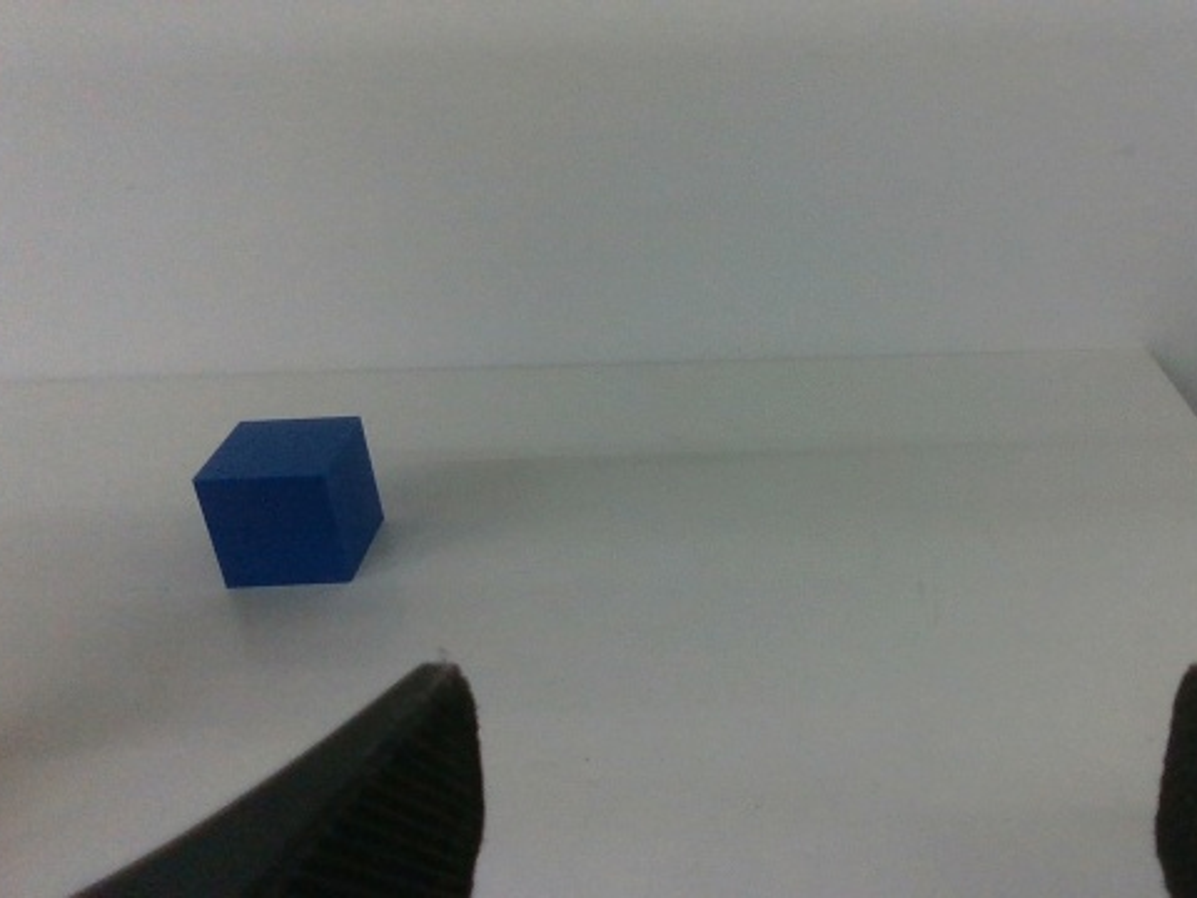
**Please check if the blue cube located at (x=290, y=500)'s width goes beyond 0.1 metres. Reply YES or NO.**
NO

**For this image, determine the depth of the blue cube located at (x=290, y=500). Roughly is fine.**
44 centimetres

